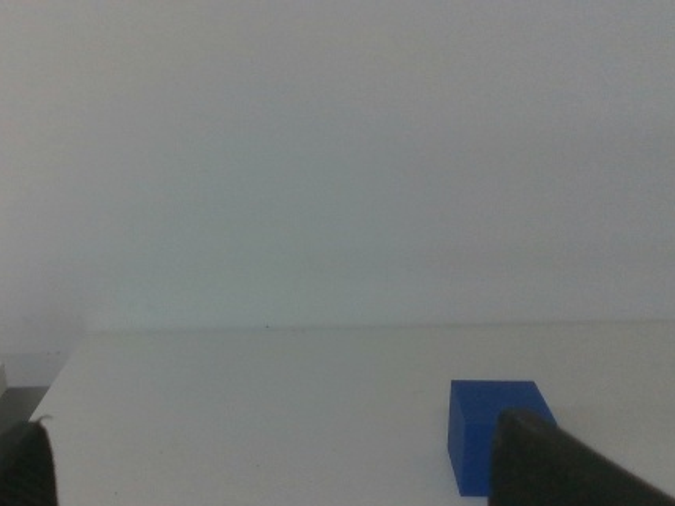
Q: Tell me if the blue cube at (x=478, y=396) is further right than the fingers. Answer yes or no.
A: yes
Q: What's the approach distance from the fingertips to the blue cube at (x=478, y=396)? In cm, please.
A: ~27.8 centimetres
